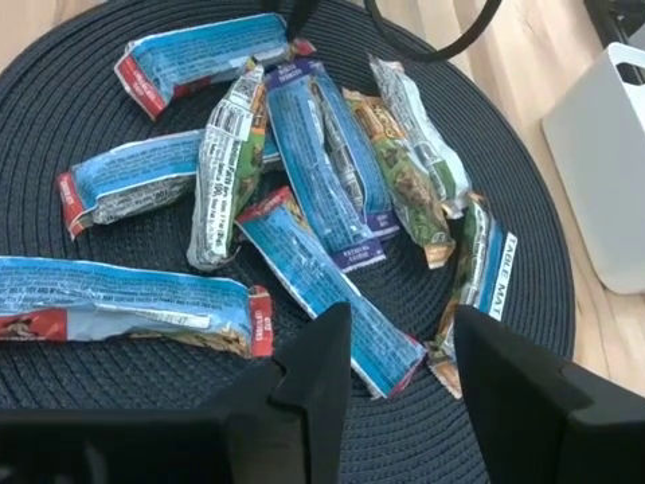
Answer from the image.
Operator: Need depth of point [476, 280] from the camera. (in millimetres) Answer in JSON.
Robot: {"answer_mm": 252}
Operator: Which is further into the scene, point [320, 110] or point [74, 381]? Answer in JSON.
Robot: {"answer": "point [320, 110]"}
Operator: Of point [496, 125] and point [61, 344], which sits deeper in the scene? Answer in JSON.
Robot: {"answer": "point [496, 125]"}
Operator: Tell me the distance between point [61, 344] and point [104, 223]. (in millimetres) Answer in JSON.
Robot: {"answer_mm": 56}
Operator: Find the depth of point [104, 223]. (in millimetres) Answer in JSON.
Robot: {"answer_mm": 210}
Operator: Distance, point [320, 110] to point [74, 381]? (in millimetres) Answer in JSON.
Robot: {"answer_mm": 192}
